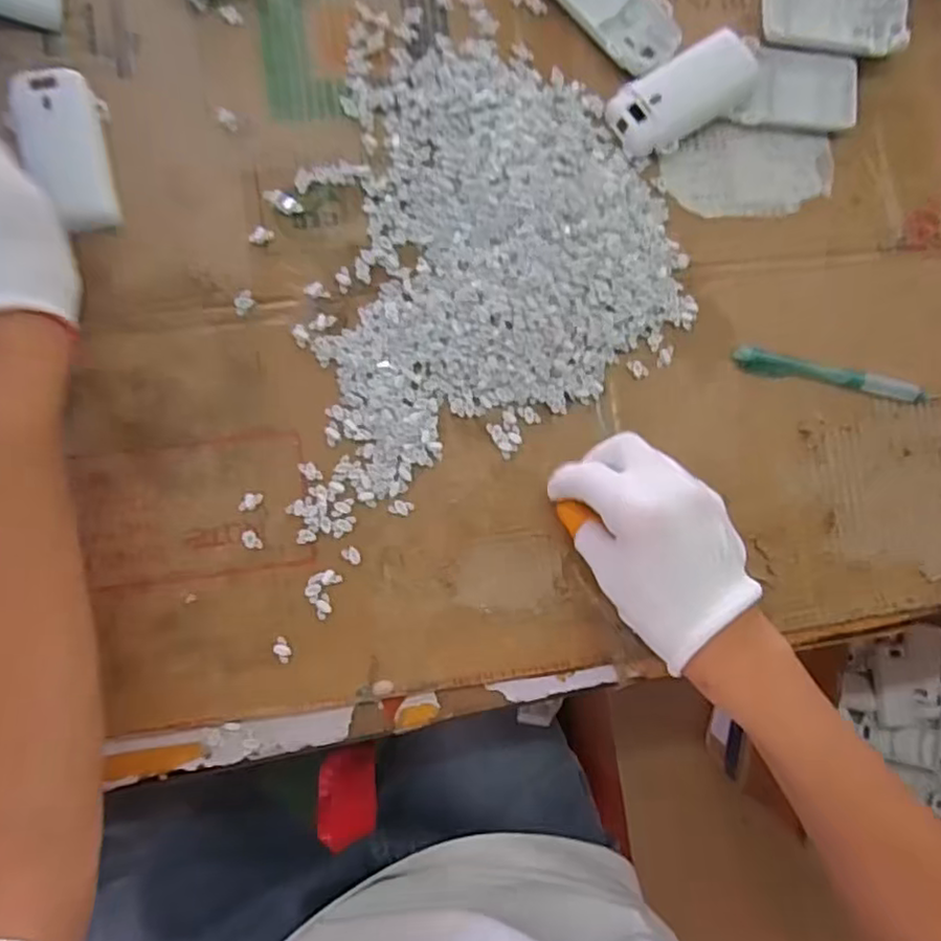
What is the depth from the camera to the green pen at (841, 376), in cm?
44.0
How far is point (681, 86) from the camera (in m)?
0.422
